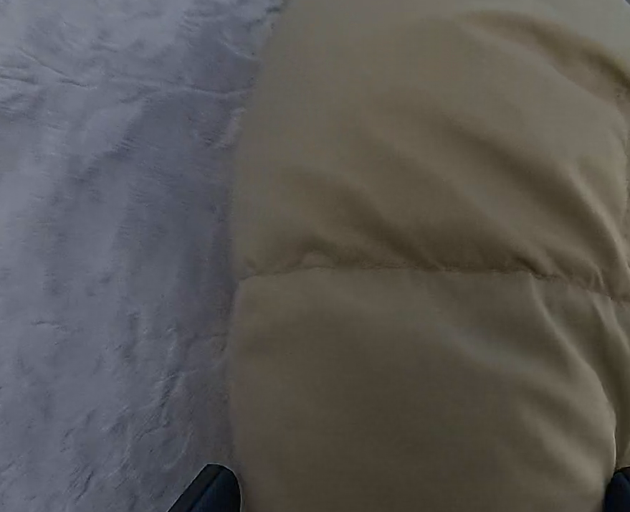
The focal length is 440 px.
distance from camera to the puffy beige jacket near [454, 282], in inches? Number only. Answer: 3.5
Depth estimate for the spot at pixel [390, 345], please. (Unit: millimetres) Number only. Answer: 89
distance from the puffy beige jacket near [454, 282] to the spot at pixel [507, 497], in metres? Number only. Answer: 0.048
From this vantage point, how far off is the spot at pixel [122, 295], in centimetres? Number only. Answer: 12.6
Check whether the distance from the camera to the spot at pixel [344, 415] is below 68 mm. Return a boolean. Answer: False
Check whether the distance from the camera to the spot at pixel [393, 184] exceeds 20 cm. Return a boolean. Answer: False
